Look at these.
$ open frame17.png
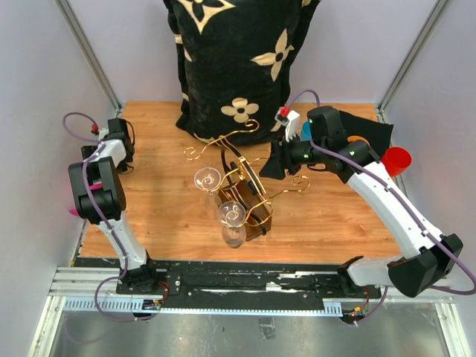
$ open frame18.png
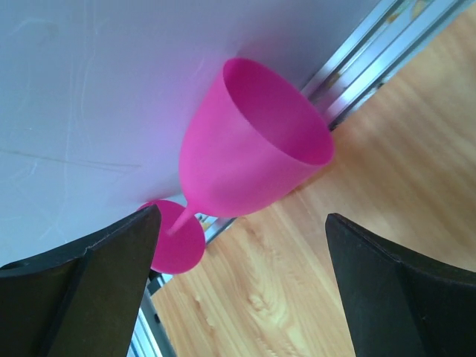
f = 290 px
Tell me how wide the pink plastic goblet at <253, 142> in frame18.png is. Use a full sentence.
To fit around the pink plastic goblet at <253, 142> in frame18.png, the fingers should spread 7.2 cm.

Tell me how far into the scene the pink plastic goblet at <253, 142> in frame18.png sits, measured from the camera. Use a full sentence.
Along the camera's viewing axis, the pink plastic goblet at <253, 142> in frame18.png is 14.2 cm out.

